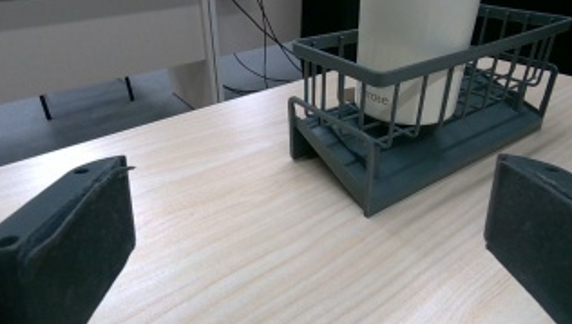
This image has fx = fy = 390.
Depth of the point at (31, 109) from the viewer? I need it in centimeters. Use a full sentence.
The depth of the point at (31, 109) is 201.7 centimeters.
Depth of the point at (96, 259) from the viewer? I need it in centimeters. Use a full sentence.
The depth of the point at (96, 259) is 7.8 centimeters.
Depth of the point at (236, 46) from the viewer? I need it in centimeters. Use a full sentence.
The depth of the point at (236, 46) is 168.7 centimeters.
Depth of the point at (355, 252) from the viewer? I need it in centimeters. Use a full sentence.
The depth of the point at (355, 252) is 25.0 centimeters.
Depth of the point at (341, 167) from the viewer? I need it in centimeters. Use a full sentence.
The depth of the point at (341, 167) is 28.8 centimeters.
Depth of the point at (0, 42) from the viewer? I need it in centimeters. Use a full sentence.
The depth of the point at (0, 42) is 120.3 centimeters.
